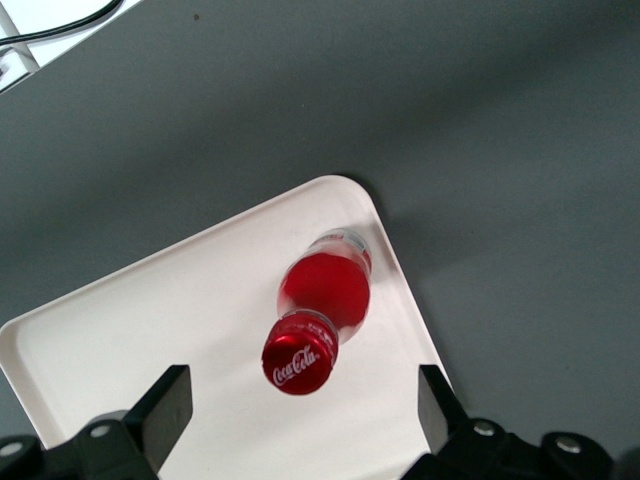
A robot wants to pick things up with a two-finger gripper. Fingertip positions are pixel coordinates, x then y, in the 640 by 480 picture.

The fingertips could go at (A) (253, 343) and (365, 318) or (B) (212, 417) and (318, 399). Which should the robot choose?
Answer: A

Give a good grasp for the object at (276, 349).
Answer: [[255, 312], [361, 348]]

